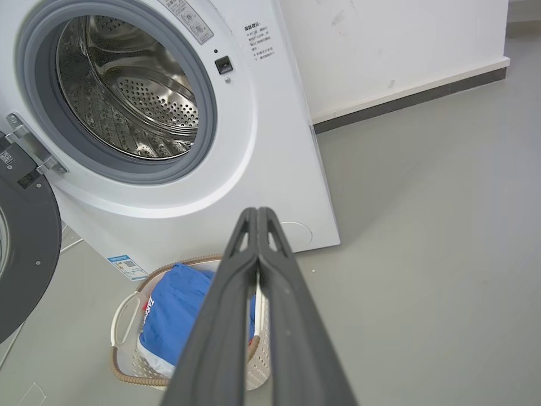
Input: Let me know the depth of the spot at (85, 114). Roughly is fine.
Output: That's 70 centimetres.
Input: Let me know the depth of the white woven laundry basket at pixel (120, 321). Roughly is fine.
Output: That's 54 centimetres.
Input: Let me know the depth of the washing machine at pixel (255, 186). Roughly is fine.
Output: That's 55 centimetres.
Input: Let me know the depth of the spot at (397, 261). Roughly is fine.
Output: That's 64 centimetres.
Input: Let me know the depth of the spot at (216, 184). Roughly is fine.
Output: That's 57 centimetres.
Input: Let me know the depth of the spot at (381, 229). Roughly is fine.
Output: That's 72 centimetres.
